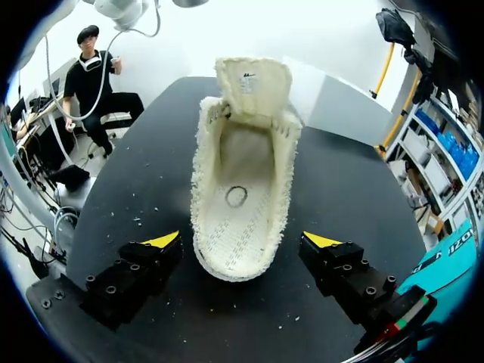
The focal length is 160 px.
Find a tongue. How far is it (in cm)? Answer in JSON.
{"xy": [253, 84], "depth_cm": 16.6}
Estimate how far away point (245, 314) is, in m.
0.10
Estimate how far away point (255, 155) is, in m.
0.22
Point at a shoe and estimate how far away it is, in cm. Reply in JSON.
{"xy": [242, 174], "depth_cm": 20.0}
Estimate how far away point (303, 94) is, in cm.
35.3
